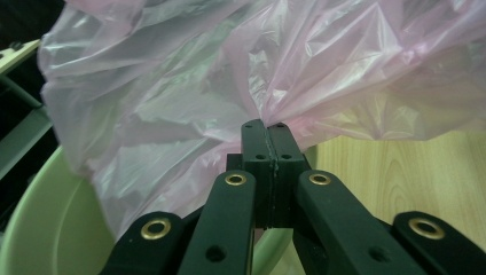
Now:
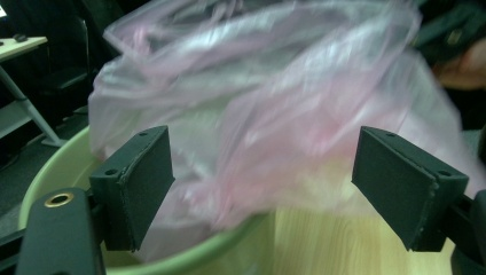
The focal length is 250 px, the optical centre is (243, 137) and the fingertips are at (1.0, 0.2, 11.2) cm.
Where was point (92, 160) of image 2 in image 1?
[78, 181]
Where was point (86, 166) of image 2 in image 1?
[73, 191]
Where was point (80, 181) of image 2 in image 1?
[68, 215]
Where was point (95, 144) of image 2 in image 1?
[74, 161]
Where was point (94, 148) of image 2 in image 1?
[74, 166]
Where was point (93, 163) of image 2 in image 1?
[80, 184]
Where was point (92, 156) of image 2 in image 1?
[74, 176]
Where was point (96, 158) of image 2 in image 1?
[81, 177]
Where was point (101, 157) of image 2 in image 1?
[87, 174]
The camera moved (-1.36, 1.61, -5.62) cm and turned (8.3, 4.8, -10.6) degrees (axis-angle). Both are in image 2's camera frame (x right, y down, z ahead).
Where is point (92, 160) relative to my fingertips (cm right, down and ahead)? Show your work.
Same point in image 1: (78, 181)
Lens distortion: small
Without the rotation = (78, 181) rotated by (-8.3, -4.8, 10.6) degrees = (31, 187)
Disparity in x = 31 - 92 = -61 px
Pixels from centre = 31 - 243 = -212 px
Depth = (focal length * move right - pixels from centre * move ahead) / disparity = (250 * (-1.36) - (-212) * (-5.62)) / (-61) = (-340 - 1191.44) / (-61) = -1531.44 / (-61) = 25.1 cm
Right of the camera: about -15.3 cm
Down from the camera: about 2.4 cm
From the fingertips = (right, down, depth) - fingertips = (-15.3, 2.4, 25.1) - (1.0, 0.2, 11.2) = (-16.3, 2.2, 13.9) cm
Would closing now pinch that exact spot? no
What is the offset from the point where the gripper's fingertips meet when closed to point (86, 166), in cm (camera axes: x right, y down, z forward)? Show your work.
Same point in image 1: (73, 191)
Lens distortion: small
Without the rotation = (73, 191) rotated by (-8.3, -4.8, 10.6) degrees = (22, 197)
Disparity in x = 22 - 86 = -64 px
Pixels from centre = 22 - 243 = -221 px
Depth = (focal length * move right - pixels from centre * move ahead) / disparity = (250 * (-1.36) - (-221) * (-5.62)) / (-64) = (-340 - 1242.02) / (-64) = -1582.02 / (-64) = 24.7 cm
Right of the camera = (x - centre x) * depth / focal length = (86 - 243) * 24.7 / 250 = -15.5 cm
Down from the camera = (y - centre y) * depth / focal length = (166 - 137) * 24.7 / 250 = 2.9 cm
From the fingertips = (right, down, depth) - fingertips = (-15.5, 2.9, 24.7) - (1.0, 0.2, 11.2) = (-16.5, 2.7, 13.5) cm
Would closing now pinch that exact spot? no
